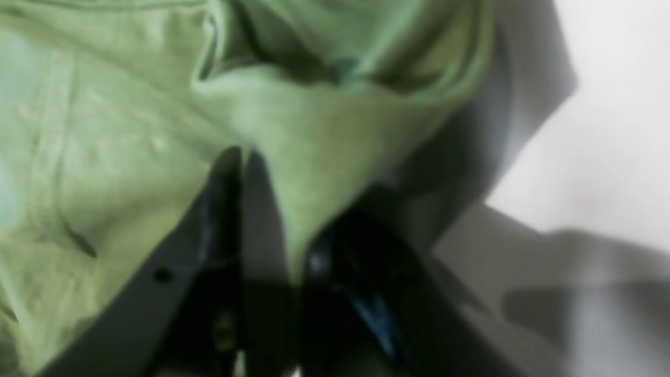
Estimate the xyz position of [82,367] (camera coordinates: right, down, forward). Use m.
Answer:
(-0.030, 0.021, 0.062)

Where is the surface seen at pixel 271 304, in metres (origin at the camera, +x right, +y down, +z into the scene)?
(-0.011, 0.019, 0.089)

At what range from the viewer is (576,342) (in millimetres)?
93

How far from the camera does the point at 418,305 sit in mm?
79

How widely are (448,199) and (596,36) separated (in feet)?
0.105

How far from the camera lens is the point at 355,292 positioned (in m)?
0.084

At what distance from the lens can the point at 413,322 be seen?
75 mm

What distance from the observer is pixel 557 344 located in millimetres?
95

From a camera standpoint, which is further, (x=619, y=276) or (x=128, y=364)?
(x=619, y=276)

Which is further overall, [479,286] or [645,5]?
[479,286]

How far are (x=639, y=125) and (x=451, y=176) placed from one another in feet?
0.089

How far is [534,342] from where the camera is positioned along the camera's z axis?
9.7cm

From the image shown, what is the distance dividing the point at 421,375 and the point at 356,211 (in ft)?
0.132

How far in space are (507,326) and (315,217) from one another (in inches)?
1.54

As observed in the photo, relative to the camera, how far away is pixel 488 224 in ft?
0.313

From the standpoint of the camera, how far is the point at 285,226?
0.308 feet

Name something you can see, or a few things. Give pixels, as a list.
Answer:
- bunched t-shirt (36, 153)

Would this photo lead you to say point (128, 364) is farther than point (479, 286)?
No
